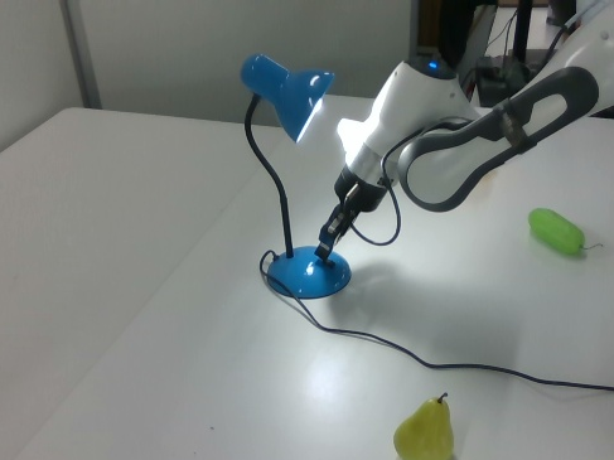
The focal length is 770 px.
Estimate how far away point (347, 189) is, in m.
1.112
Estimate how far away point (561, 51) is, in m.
0.892
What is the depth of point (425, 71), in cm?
99.3
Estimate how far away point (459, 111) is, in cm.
100.9
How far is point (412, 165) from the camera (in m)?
0.955
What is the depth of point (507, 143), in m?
0.909
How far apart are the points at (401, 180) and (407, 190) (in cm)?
2.0
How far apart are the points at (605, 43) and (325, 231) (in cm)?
45.2
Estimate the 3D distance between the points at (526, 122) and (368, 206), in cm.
29.3
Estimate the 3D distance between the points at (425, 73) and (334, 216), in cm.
25.1
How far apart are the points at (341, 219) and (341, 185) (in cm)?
5.1
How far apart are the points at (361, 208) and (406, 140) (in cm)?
13.0
